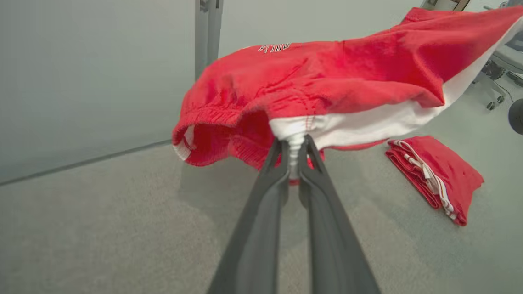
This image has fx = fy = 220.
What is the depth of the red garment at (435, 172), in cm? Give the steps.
True size ~ 17.6 cm
Edges: (397, 140), (470, 202)
Size in pixels = sqrt((470 - 397)**2 + (202 - 140)**2) = 96 px
Depth = focal length * true size / size in pixels = 220 * 17.6 / 96 = 40.3 cm
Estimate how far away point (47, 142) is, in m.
0.457
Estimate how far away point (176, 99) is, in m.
0.581
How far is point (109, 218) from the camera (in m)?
0.239
